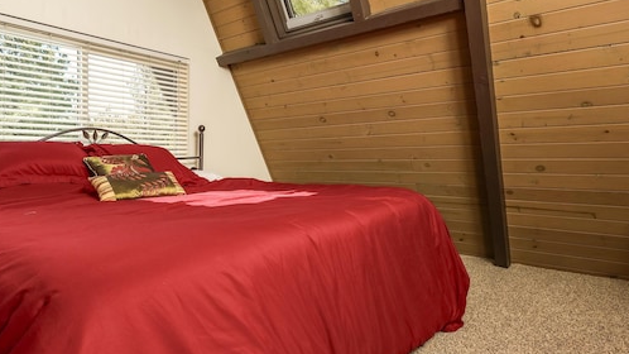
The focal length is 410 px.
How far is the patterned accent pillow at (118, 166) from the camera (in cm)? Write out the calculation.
Edge pixels: (86, 166), (150, 163)
Actual size ≈ 35.0 cm
Size in pixels = √((150 - 86)² + (166 - 163)²) = 64 px
Distance from the camera = focal length · actual size / size in pixels = 410 · 35.0 / 64 = 224.2 cm
